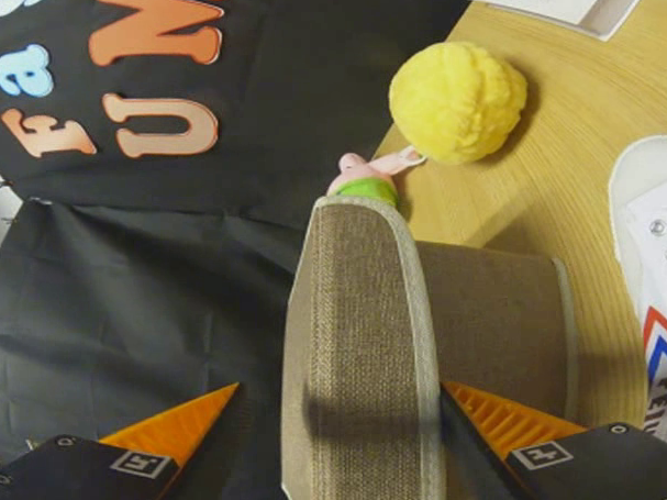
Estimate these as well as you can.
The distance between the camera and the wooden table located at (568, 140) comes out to 0.213 m.
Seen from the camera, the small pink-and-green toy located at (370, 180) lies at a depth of 0.524 m.
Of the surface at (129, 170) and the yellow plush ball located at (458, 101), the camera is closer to the yellow plush ball located at (458, 101).
